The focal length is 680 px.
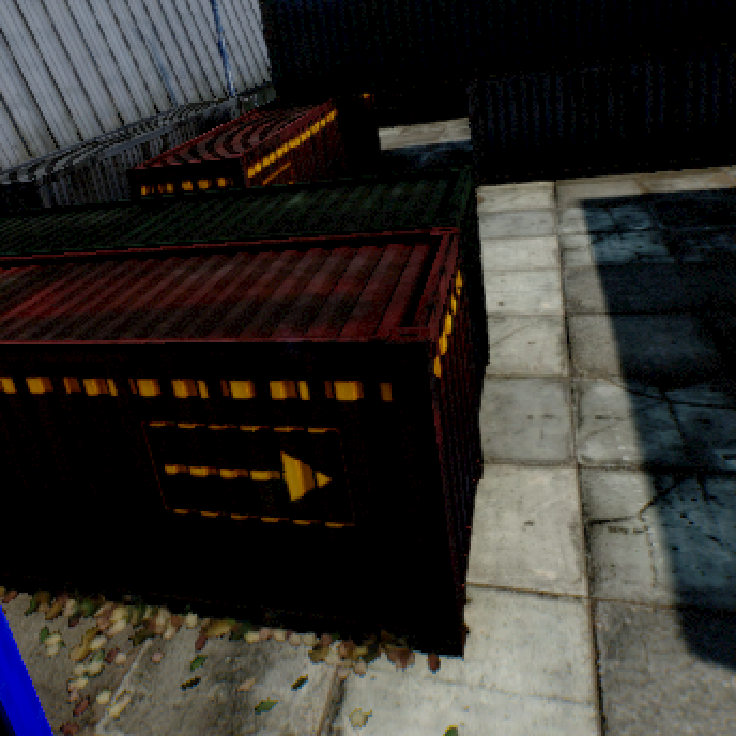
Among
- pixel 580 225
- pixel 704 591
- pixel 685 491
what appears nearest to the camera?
pixel 704 591

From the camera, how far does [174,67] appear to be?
2999cm

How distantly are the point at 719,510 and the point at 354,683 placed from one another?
13.3 feet

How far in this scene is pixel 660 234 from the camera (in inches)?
563

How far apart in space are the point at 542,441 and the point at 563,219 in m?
8.58

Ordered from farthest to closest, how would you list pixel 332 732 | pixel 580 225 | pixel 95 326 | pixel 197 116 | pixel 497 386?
pixel 197 116, pixel 580 225, pixel 497 386, pixel 95 326, pixel 332 732

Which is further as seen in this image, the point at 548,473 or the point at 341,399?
the point at 548,473

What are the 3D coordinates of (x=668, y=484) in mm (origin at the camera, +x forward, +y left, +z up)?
(7995, -3162, -1145)

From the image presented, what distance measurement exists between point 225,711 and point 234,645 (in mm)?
647

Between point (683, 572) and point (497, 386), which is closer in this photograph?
point (683, 572)

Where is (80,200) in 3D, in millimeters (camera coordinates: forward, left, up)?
(15526, 6969, 4099)

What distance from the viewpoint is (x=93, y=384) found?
5.95 m

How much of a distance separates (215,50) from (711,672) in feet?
117

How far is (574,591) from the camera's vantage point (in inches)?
272

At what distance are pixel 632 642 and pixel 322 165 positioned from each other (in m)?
14.1

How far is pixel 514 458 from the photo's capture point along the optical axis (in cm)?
865

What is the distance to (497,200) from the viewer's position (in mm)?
17940

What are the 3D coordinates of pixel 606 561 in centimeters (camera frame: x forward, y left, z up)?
(718, -222, -175)

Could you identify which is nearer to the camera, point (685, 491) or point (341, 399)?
point (341, 399)

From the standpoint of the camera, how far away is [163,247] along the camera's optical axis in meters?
7.96

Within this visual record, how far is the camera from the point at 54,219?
1075 centimetres

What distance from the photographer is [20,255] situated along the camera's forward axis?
8665 mm

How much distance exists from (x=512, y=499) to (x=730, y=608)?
217 cm
